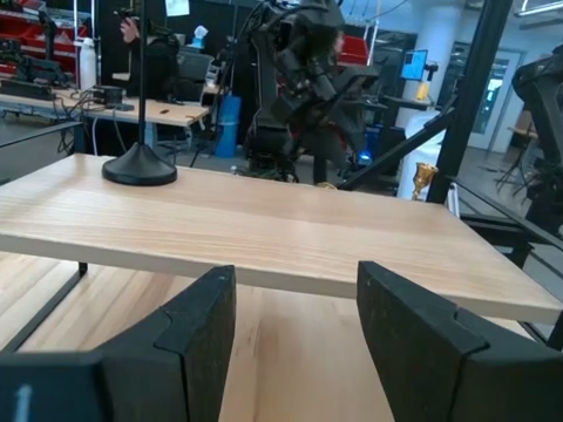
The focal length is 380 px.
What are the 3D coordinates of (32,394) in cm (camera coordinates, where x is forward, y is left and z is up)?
(3.3, 2.3, -1.7)

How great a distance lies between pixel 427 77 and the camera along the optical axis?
358.6 cm

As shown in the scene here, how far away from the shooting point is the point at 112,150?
2212mm

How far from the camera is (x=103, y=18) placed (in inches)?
165.21

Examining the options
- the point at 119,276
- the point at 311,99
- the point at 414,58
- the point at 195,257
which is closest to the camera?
the point at 195,257

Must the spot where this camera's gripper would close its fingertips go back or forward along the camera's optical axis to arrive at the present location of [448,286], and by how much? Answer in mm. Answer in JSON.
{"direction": "forward", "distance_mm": 147}

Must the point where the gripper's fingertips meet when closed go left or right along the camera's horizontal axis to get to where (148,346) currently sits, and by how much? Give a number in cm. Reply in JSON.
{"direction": "left", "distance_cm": 2.6}

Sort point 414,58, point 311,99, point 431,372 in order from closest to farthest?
point 431,372 < point 311,99 < point 414,58

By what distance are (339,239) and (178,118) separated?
1.879 m

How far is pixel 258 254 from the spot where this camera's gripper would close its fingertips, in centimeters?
14.4

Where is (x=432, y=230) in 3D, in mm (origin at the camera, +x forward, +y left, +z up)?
(355, -139, -18)

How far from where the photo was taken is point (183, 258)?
0.758ft

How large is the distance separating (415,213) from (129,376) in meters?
0.386

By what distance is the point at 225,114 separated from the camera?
372.6 cm

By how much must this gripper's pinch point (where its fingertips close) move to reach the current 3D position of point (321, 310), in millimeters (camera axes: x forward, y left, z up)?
(351, -43, -100)

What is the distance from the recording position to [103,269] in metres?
0.465

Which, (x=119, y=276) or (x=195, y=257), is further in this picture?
(x=119, y=276)

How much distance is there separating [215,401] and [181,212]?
22.8cm

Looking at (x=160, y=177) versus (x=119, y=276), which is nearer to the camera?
(x=160, y=177)

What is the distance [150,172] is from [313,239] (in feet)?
0.535

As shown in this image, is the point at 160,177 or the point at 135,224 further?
the point at 160,177

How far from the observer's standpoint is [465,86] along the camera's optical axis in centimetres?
70.5

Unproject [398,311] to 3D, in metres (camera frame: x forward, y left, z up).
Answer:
(0.081, -0.025, -0.021)

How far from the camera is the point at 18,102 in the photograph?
72.34 inches

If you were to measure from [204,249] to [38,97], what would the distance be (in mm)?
2125

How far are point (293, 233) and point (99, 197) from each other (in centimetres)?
15.7

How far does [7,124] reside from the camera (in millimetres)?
3446
